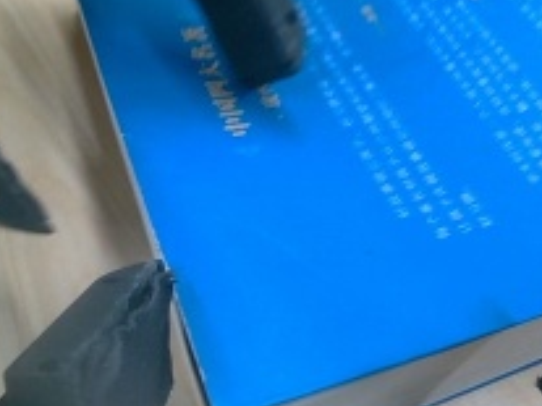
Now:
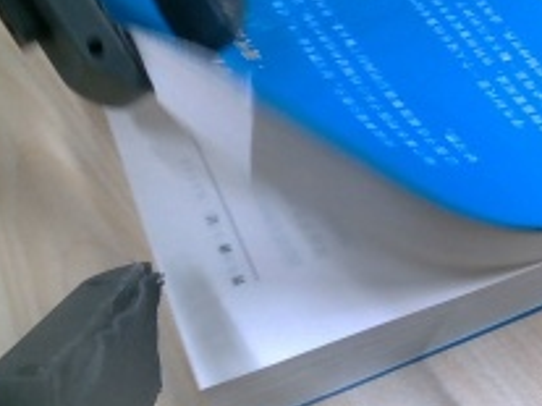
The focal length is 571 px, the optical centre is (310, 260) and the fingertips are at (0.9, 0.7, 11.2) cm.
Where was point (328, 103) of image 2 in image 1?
[345, 157]
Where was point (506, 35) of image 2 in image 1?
[523, 84]
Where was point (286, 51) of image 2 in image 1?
[306, 94]
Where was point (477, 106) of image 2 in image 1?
[494, 159]
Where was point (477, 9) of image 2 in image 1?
[495, 56]
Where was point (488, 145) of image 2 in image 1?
[502, 205]
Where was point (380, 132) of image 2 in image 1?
[396, 196]
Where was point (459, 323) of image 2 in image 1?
[468, 371]
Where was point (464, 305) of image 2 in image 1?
[473, 352]
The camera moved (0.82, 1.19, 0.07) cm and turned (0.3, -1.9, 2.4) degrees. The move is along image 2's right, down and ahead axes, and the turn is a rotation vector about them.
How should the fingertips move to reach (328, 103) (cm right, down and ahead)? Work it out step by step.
Match in image 1: (345, 157)
Lens distortion: small
Corrected for the turn = (345, 157) rotated by (-0.3, 1.9, -2.4) degrees = (360, 158)
Shift in y = 158 − 103 = 55 px
Pixels from centre = 158 − 260 = -102 px
Depth = (focal length × move down − pixels from centre × move ahead) / shift = (571 × 1.19 − (-102) × 0.07) / 55 = (679.49 − (-7.14)) / 55 = 686.63 / 55 = 12.5 cm
Right of the camera = (x − centre x) × depth / focal length = (328 − 310) × 12.5 / 571 = 0.4 cm
Down from the camera = (y − centre y) × depth / focal length = (103 − 260) × 12.5 / 571 = -3.4 cm
Offset = (right, down, depth) − fingertips = (0.4, -3.4, 12.5) − (0.9, 0.7, 11.2) = (-0.5, -4.1, 1.3) cm
Between the fingers? no
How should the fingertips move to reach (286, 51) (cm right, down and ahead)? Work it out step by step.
Match in image 1: (306, 94)
Lens distortion: small
Corrected for the turn = (306, 94) rotated by (-0.3, 1.9, -2.4) degrees = (318, 97)
Shift in y = 97 − 51 = 46 px
Pixels from centre = 97 − 260 = -163 px
Depth = (focal length × move down − pixels from centre × move ahead) / shift = (571 × 1.19 − (-163) × 0.07) / 46 = (679.49 − (-11.41)) / 46 = 690.9 / 46 = 15.0 cm
Right of the camera = (x − centre x) × depth / focal length = (286 − 310) × 15.0 / 571 = -0.6 cm
Down from the camera = (y − centre y) × depth / focal length = (51 − 260) × 15.0 / 571 = -5.5 cm
Offset = (right, down, depth) − fingertips = (-0.6, -5.5, 15.0) − (0.9, 0.7, 11.2) = (-1.5, -6.2, 3.8) cm
Between the fingers? no
